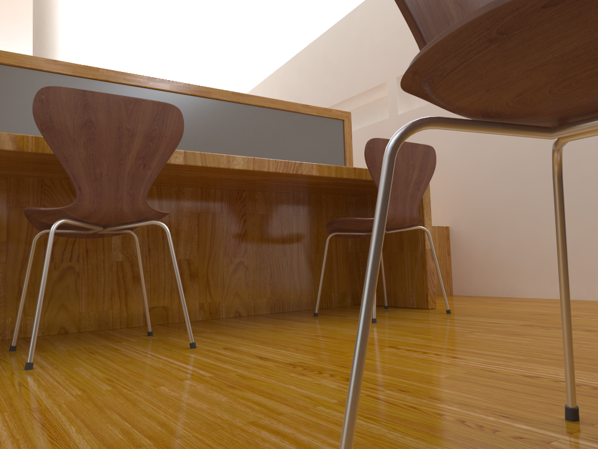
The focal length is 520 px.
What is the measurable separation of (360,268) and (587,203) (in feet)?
3.71

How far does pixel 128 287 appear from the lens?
2.01 metres

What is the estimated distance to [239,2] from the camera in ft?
18.4

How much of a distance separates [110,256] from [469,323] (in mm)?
1338

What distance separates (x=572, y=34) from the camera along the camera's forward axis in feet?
1.14

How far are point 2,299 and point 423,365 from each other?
4.72 ft

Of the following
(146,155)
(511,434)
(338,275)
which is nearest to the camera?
(511,434)

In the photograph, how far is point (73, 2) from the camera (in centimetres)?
473

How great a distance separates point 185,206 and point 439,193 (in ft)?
5.64

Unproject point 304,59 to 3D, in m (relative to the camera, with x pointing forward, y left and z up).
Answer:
(4.46, -0.05, 1.42)

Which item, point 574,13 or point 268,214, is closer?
point 574,13

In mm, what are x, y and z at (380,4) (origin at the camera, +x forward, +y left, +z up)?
(3688, -580, 1562)

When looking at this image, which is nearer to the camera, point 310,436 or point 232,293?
point 310,436

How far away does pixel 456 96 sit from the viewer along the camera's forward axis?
1.48ft

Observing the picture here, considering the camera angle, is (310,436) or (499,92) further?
(310,436)

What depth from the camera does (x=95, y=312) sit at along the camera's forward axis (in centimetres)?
193

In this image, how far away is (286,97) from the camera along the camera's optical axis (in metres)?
4.69

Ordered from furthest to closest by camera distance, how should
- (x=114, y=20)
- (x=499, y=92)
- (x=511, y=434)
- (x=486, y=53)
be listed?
(x=114, y=20)
(x=511, y=434)
(x=499, y=92)
(x=486, y=53)

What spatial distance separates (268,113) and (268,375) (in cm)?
167

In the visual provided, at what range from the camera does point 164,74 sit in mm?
7638

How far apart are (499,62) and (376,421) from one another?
20.7 inches

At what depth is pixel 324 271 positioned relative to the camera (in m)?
2.55

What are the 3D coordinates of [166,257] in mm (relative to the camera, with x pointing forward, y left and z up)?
(2100, 536, -134)
